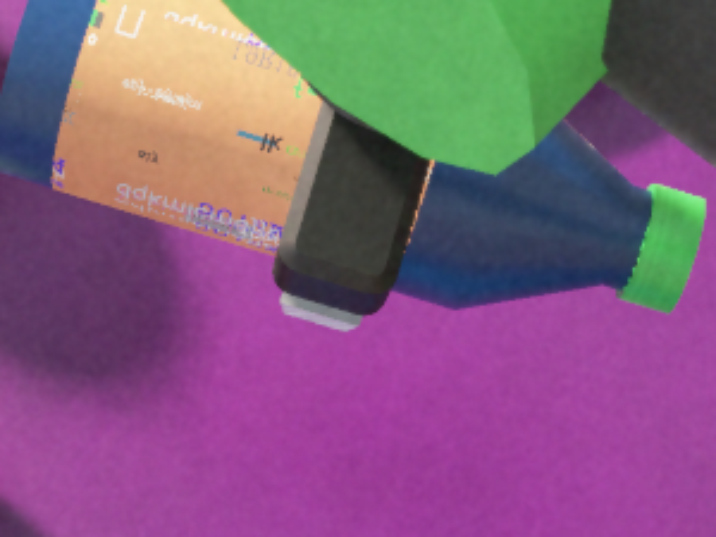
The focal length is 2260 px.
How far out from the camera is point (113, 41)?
20.76 inches

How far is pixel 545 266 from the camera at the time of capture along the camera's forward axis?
0.542 metres

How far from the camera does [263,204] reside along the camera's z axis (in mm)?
534

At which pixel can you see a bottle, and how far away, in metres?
[237, 127], 0.528 metres

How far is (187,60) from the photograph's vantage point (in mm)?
528

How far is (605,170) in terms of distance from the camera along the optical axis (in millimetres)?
549

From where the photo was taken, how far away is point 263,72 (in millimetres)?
530

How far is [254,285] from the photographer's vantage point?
0.685m

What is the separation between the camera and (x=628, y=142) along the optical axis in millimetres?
704
